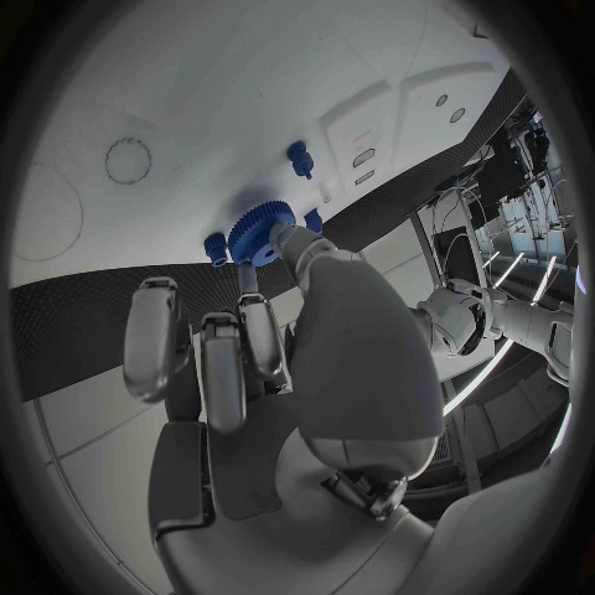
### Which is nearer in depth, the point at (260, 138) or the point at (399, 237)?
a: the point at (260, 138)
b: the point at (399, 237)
a

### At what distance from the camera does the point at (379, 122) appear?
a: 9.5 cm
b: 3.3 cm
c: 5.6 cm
a

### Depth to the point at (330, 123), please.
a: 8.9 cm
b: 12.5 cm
a

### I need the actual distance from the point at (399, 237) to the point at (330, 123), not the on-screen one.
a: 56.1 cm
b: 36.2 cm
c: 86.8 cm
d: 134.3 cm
d

